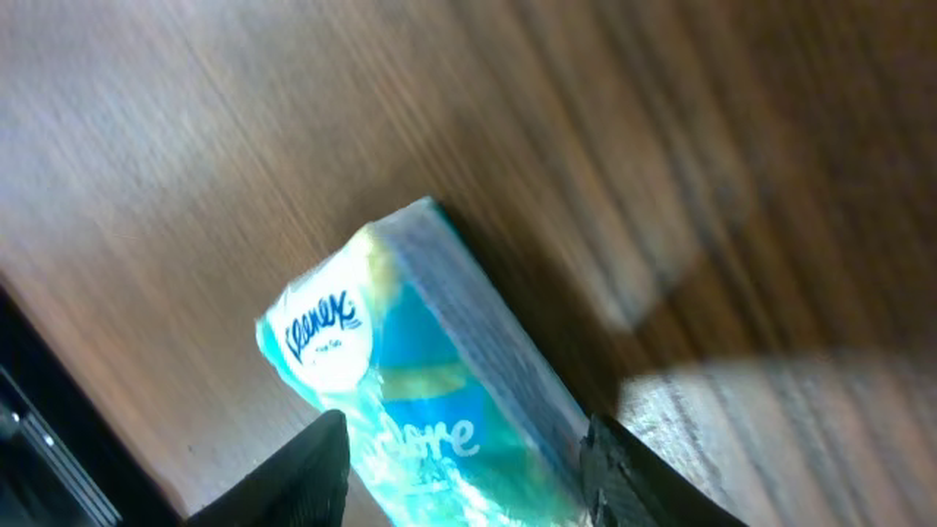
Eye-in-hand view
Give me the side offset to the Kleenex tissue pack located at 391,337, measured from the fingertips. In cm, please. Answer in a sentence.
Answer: I'd say 1.4 centimeters left.
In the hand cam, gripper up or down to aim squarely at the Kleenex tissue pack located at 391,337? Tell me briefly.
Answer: Needs to go up.
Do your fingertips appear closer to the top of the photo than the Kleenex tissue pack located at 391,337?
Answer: No.
